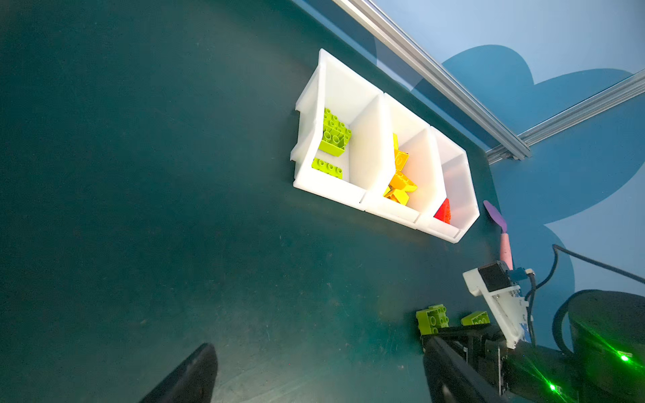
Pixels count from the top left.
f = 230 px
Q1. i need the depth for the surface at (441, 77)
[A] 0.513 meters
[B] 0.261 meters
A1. [A] 0.513 meters

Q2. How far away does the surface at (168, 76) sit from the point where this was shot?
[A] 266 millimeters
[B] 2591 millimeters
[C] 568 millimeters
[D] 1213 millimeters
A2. [A] 266 millimeters

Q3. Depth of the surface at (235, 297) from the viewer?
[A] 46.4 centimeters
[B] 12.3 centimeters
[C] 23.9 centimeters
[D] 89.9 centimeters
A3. [C] 23.9 centimeters

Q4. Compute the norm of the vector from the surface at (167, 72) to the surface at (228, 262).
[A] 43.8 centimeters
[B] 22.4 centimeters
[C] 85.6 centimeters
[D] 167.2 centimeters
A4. [B] 22.4 centimeters

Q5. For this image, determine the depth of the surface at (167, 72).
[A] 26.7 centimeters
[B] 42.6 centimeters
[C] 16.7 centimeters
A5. [A] 26.7 centimeters

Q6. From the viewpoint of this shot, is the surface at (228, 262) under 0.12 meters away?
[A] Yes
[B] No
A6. [B] No

